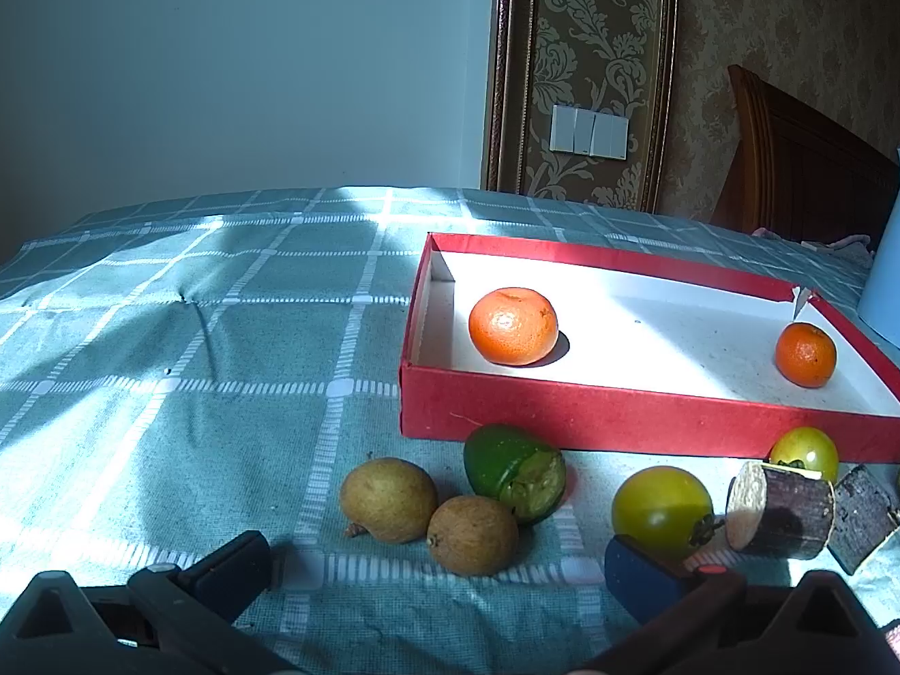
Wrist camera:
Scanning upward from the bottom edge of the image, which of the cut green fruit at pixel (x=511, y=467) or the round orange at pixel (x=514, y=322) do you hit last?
the round orange

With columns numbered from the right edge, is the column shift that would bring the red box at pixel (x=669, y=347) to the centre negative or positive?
positive

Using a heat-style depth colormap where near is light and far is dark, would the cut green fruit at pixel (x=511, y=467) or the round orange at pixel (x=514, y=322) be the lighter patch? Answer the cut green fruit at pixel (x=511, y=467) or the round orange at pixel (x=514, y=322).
the cut green fruit

